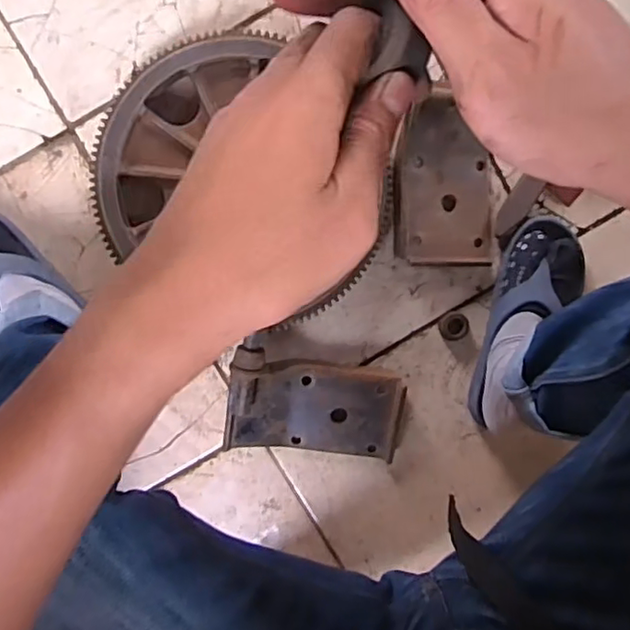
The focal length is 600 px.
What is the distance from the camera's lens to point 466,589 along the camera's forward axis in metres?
0.463

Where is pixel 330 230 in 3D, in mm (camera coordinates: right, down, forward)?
(5, -27, 197)

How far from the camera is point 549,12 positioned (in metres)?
0.180

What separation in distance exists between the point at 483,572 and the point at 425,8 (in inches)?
16.49

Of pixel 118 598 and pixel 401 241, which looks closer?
pixel 118 598

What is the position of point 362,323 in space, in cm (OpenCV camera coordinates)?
(5.7, 1.0, 71.8)

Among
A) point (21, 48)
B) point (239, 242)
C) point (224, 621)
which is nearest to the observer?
point (239, 242)

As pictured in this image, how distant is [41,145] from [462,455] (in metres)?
0.615

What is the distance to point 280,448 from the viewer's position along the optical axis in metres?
0.729

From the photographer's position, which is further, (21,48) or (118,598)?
(21,48)

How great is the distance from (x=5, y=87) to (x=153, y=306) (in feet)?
2.050

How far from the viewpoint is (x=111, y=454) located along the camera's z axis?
0.201 m

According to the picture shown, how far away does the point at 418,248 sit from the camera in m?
0.692

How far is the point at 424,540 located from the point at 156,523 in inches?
19.60

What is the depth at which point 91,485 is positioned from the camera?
8.01 inches

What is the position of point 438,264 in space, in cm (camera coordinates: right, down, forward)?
(14.4, -5.9, 70.3)

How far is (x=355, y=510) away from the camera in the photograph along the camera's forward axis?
735 millimetres

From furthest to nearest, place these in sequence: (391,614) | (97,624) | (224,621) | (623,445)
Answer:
(391,614) > (623,445) > (224,621) > (97,624)

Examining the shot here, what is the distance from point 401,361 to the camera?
72.2cm

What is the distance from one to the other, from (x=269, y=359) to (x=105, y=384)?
19.78 inches

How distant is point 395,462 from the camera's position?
2.403ft

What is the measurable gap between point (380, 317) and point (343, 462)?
0.180 m

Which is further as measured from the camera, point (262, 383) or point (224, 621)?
point (262, 383)
